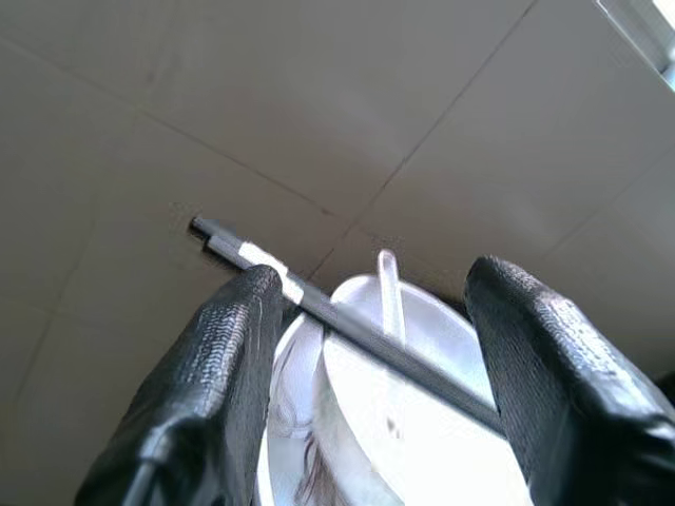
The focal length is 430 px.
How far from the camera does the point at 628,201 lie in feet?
1.44

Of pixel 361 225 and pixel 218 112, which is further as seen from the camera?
pixel 361 225

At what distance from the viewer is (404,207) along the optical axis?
41.6 centimetres

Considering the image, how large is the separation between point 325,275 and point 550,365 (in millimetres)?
401

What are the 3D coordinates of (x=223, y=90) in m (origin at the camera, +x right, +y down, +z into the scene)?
(-0.088, -0.122, 0.329)

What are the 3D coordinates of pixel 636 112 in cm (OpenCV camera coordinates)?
(26.3, -12.0, 37.6)

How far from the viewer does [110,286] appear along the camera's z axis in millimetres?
444

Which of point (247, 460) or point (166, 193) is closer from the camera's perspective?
point (247, 460)

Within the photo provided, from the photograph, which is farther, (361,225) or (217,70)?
(361,225)

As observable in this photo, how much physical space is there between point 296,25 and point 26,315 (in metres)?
0.42

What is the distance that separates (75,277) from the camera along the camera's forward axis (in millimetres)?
434

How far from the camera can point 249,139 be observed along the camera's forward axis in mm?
357

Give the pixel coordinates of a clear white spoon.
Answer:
[389,286]

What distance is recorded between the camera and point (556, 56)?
1.106 ft

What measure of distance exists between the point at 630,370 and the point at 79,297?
19.77 inches

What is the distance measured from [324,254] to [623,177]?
307mm

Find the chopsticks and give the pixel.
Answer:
(369,342)

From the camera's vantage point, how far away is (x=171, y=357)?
6.5 cm

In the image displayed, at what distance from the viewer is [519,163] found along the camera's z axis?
398 mm
